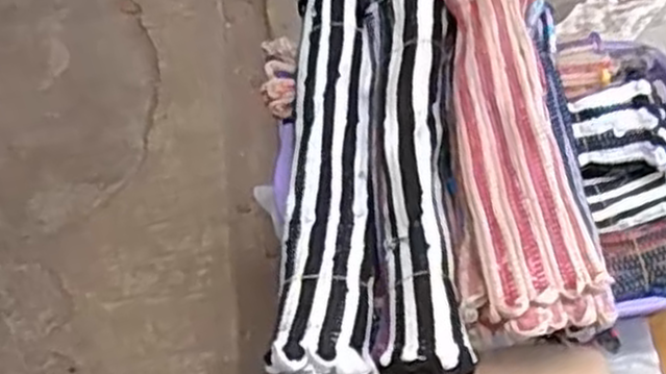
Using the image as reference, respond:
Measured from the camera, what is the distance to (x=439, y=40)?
2.622 ft

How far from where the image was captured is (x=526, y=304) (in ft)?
2.084

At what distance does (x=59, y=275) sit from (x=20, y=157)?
0.292 m

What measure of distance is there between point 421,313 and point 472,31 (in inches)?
10.98

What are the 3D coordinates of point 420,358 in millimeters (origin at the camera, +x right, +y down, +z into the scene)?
(70, 138, 642)

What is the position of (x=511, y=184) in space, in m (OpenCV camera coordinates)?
(0.151, -0.002, 0.680)

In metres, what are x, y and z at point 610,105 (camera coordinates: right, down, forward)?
(0.287, -0.084, 0.827)

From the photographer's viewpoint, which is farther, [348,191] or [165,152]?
[165,152]

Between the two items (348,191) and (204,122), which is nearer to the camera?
(348,191)

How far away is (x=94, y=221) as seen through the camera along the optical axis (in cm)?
150.3

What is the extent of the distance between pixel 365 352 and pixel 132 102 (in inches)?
42.25

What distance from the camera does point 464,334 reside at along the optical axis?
660 mm

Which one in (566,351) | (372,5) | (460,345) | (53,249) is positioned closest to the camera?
(460,345)

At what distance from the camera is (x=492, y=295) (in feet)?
2.120

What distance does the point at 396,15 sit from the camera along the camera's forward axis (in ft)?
2.630

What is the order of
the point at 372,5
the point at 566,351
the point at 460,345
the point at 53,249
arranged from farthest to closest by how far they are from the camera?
the point at 53,249 → the point at 372,5 → the point at 566,351 → the point at 460,345

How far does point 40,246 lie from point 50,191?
118 mm

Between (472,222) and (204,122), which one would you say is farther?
(204,122)

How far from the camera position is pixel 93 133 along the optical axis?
1591mm

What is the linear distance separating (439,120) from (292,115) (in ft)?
0.538

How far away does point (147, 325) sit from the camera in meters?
1.361

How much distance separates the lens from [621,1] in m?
1.606

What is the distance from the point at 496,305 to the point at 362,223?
0.153 m
